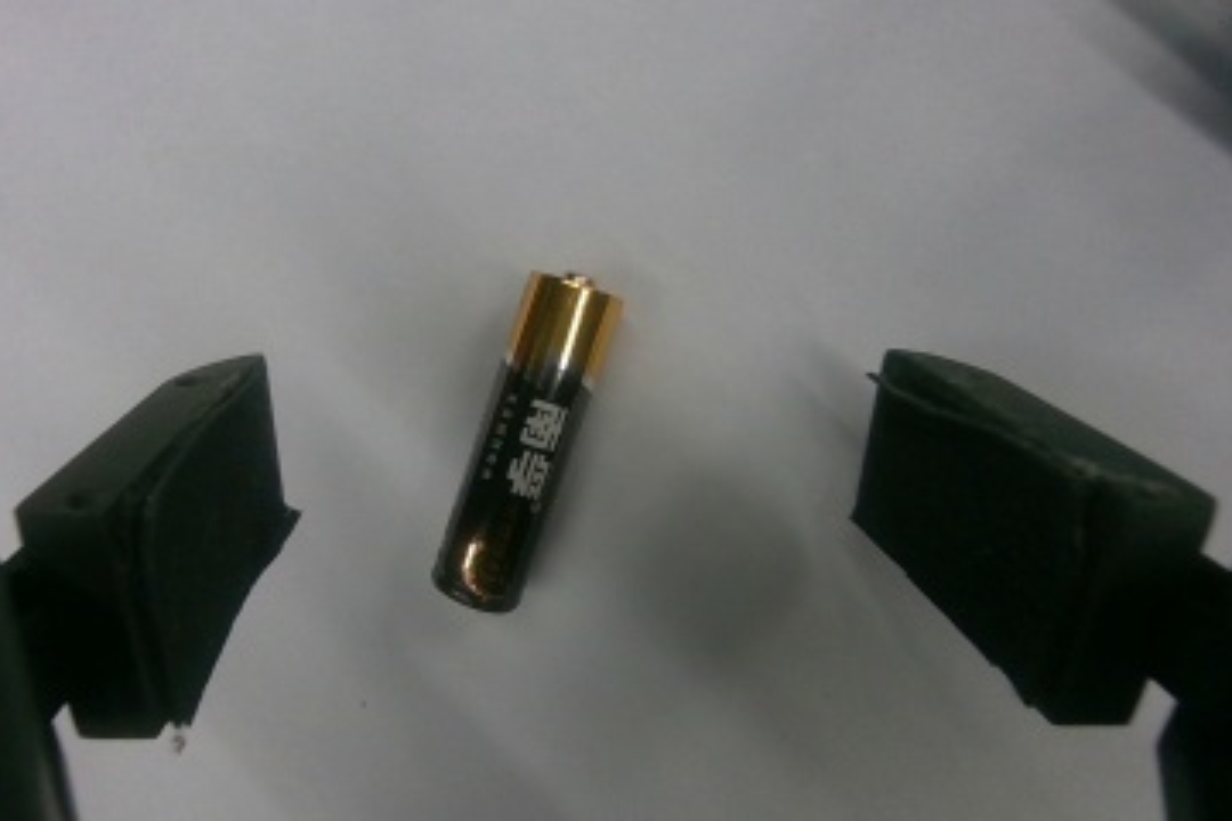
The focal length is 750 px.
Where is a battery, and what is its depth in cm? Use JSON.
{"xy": [569, 316], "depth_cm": 10.5}
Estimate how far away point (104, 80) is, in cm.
13.0
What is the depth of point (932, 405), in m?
0.079
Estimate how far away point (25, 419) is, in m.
0.139
